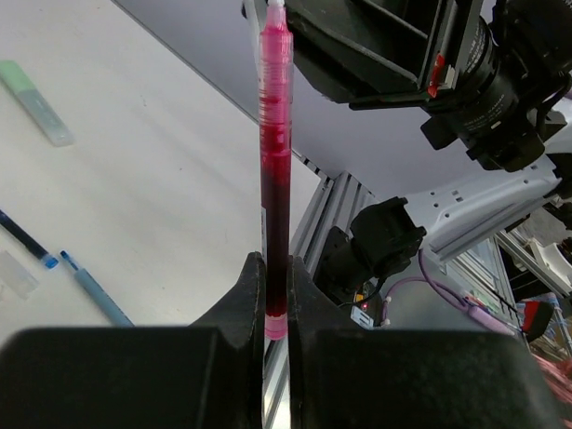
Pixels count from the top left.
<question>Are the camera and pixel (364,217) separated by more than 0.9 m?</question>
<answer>No</answer>
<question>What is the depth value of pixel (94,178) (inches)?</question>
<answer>15.8</answer>
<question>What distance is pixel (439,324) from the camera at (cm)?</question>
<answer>65.1</answer>
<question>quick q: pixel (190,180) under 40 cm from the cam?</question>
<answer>No</answer>
